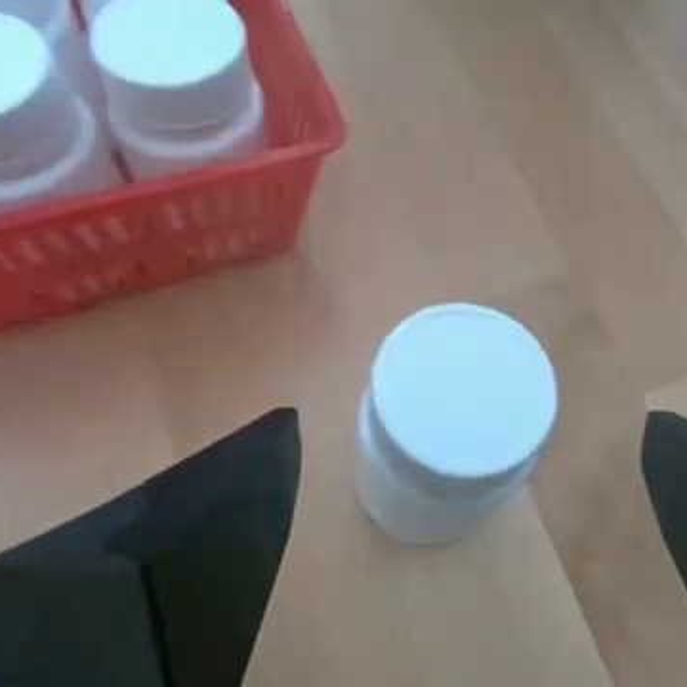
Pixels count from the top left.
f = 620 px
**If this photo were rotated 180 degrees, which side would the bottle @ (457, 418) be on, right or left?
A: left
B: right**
A

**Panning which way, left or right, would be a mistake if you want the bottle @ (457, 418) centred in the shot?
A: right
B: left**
B

